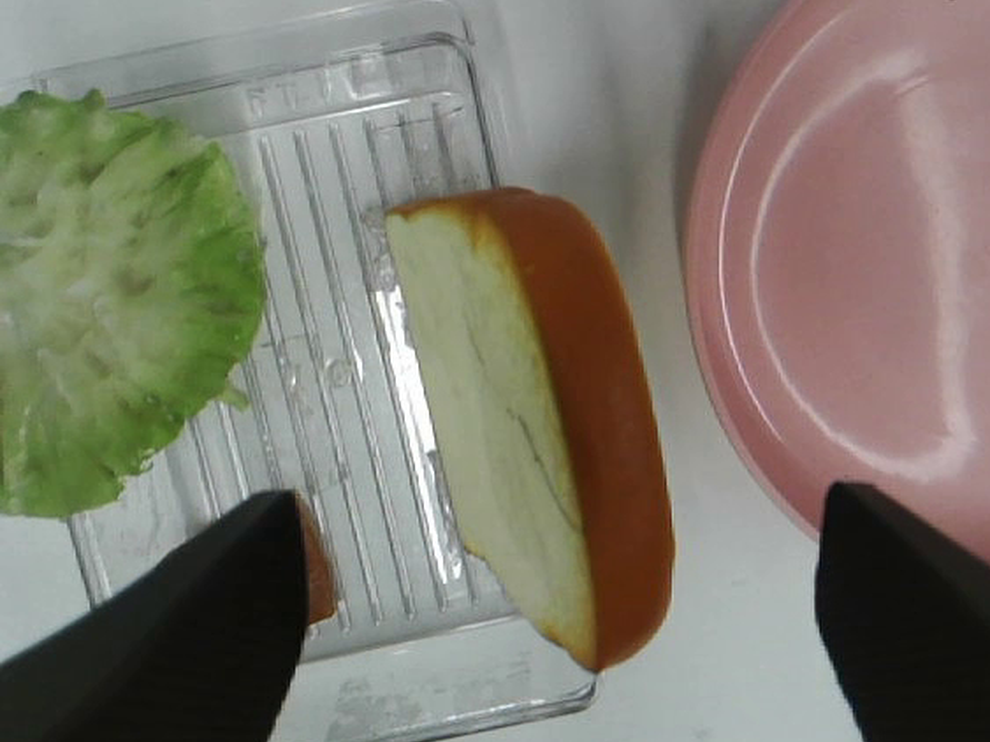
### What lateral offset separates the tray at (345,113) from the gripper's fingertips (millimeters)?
65 mm to the left.

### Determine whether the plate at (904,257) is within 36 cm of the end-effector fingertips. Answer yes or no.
Yes.

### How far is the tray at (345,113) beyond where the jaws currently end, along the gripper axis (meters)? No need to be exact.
0.18 m.

